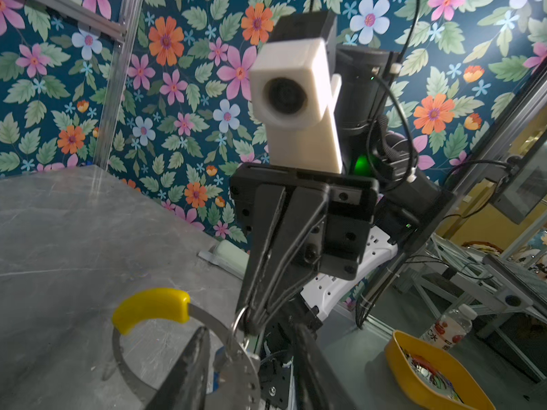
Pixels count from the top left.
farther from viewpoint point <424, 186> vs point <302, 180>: point <424, 186>
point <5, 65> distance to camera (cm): 44.4
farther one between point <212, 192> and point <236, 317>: point <212, 192>
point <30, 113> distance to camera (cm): 52.4
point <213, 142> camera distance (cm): 72.2
